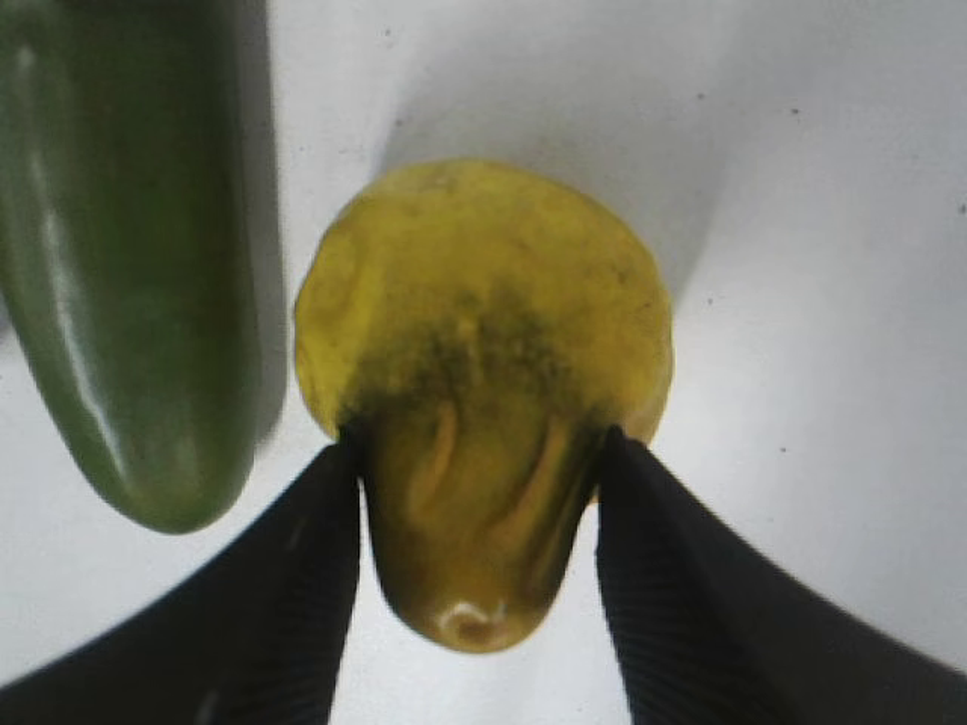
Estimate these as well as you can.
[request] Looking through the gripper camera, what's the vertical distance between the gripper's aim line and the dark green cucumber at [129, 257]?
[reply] Up: 1 inch.
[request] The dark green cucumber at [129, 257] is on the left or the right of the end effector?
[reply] Left.
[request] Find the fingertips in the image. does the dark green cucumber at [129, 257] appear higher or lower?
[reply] The dark green cucumber at [129, 257] is higher in the image.
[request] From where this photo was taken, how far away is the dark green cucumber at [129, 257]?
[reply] 6 inches.
